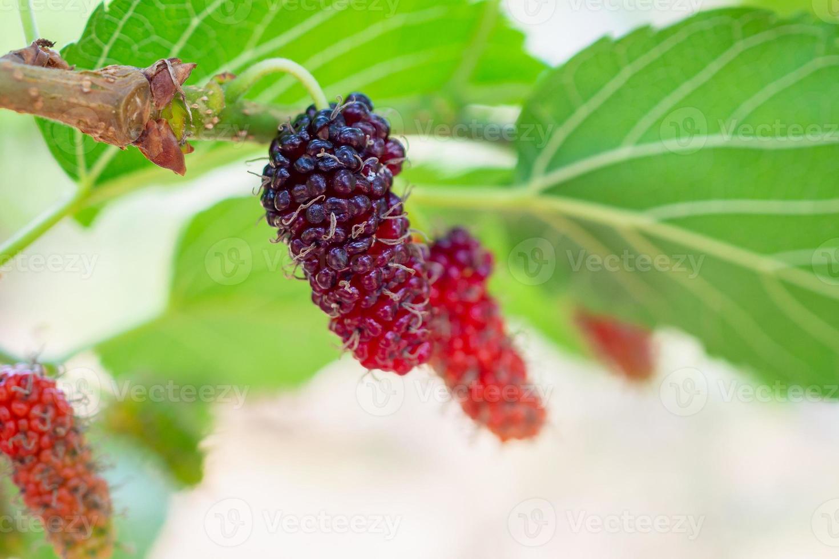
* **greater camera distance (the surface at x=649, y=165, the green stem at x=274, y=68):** The surface at x=649, y=165.
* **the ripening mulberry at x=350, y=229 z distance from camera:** 10.5 centimeters.
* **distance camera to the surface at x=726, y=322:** 14.1 centimeters.
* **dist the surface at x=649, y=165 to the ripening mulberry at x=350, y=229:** 4.5 centimeters.
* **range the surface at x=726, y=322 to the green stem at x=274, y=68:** 7.1 centimeters.
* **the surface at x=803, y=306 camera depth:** 13.5 centimeters.
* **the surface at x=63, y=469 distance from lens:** 11.1 centimeters.
